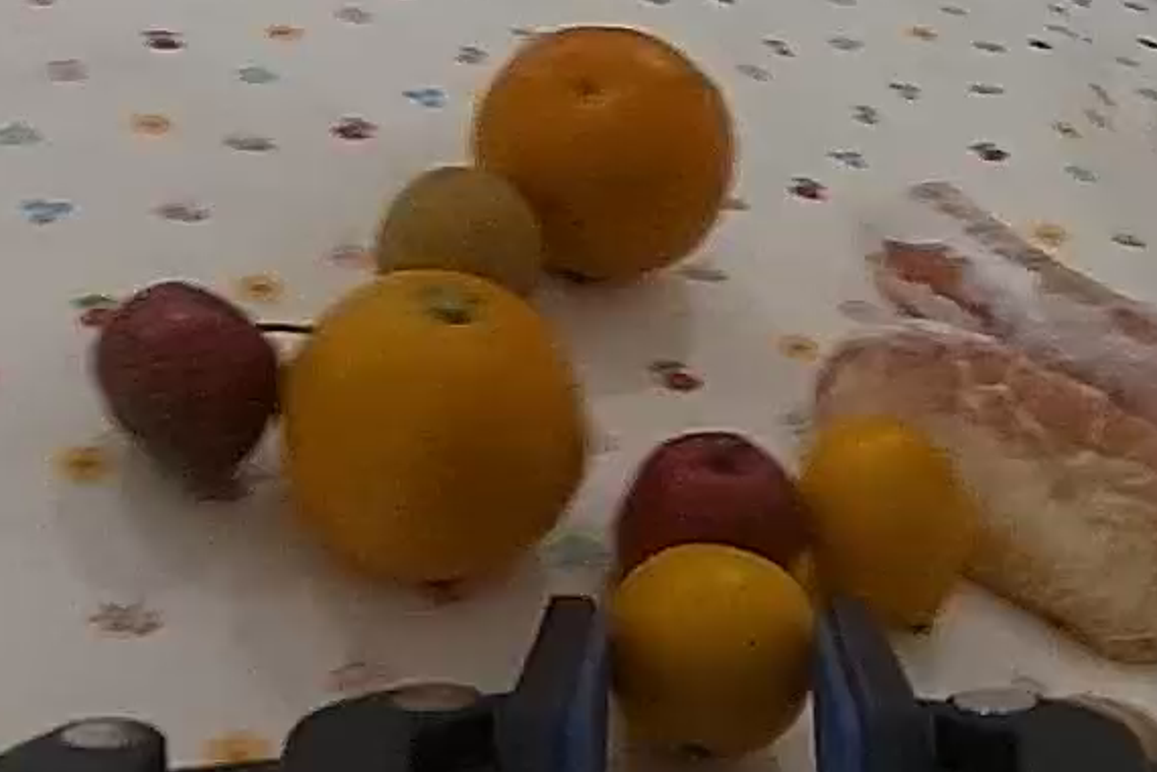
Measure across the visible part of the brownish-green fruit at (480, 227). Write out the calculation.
True size ≈ 2.3 cm
Edges: (386, 212), (541, 237)
Size in pixels = √((541 - 386)² + (237 - 212)²) = 157 px
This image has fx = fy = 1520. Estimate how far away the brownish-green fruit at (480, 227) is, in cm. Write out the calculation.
Distance = focal length · true size / size in pixels = 1520 · 2.3 / 157 = 22.3 cm
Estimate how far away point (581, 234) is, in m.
0.235
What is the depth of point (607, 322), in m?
0.240
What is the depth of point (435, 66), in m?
0.295
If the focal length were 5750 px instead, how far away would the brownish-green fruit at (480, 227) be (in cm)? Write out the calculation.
Distance = focal length · true size / size in pixels = 5750 · 2.3 / 157 = 84.2 cm
